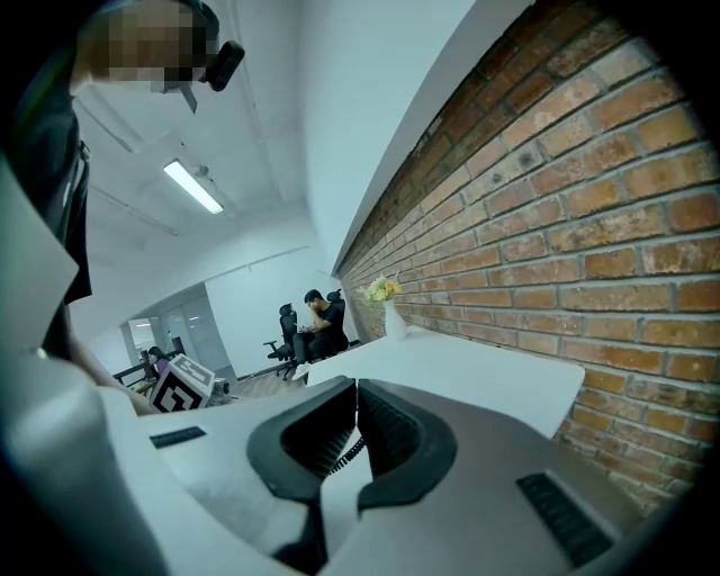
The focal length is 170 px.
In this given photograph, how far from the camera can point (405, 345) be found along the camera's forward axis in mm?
674

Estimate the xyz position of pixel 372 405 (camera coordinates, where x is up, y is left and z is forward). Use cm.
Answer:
(-6.7, -0.7, 8.6)

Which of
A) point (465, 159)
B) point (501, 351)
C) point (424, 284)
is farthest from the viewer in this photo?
point (424, 284)

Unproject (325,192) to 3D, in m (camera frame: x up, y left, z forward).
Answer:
(0.791, 0.289, 1.273)

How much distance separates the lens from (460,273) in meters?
0.492

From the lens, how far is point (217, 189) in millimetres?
1847

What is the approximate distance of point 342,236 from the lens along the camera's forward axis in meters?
1.240

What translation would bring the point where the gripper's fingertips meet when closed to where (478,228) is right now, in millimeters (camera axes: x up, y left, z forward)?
(212, -317, 276)

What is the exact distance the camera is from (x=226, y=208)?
7.706 ft

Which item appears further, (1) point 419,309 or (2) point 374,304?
(2) point 374,304

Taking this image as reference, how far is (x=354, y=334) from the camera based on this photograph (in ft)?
9.487

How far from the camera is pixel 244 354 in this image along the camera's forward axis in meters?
2.702

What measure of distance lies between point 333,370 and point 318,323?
145.7cm

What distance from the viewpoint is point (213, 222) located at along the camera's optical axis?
8.368ft

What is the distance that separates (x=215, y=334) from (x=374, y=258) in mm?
3695

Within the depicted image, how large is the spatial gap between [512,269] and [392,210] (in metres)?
0.575

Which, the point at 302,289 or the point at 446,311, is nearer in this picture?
the point at 446,311

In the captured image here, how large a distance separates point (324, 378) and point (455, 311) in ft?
1.805

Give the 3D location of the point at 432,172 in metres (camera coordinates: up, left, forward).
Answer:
(0.366, -0.225, 0.450)

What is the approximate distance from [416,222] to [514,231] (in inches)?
14.63

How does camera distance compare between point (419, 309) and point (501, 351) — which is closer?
point (501, 351)

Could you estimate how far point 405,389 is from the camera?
0.293ft

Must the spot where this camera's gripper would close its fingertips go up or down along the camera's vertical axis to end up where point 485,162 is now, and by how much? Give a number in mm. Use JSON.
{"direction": "up", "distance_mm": 349}

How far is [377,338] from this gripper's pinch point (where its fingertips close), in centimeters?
167.3

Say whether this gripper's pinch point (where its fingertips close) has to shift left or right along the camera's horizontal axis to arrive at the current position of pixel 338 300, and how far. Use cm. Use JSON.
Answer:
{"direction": "left", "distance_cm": 28.6}

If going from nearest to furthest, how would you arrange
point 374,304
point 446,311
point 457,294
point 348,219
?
point 457,294 < point 446,311 < point 348,219 < point 374,304

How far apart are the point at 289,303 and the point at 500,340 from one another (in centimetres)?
297.8
